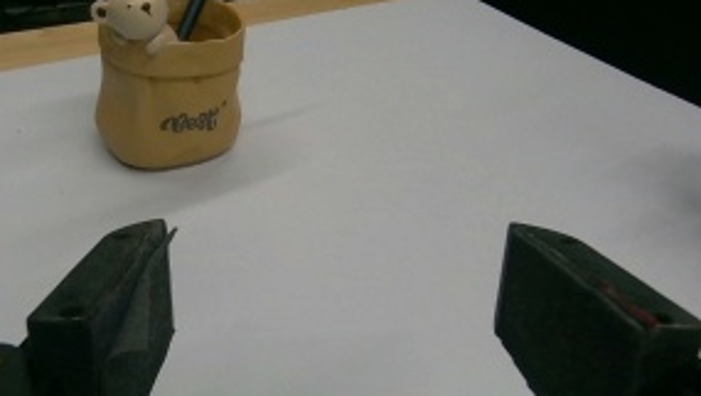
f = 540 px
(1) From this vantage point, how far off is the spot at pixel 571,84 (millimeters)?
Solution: The spot at pixel 571,84 is at a depth of 533mm.
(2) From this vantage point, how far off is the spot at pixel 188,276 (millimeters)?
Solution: The spot at pixel 188,276 is at a depth of 250mm.
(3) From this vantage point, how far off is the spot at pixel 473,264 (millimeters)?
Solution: The spot at pixel 473,264 is at a depth of 306mm.
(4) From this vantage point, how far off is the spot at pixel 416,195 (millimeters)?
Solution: The spot at pixel 416,195 is at a depth of 344mm.
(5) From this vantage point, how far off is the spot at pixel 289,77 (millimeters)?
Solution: The spot at pixel 289,77 is at a depth of 426mm.
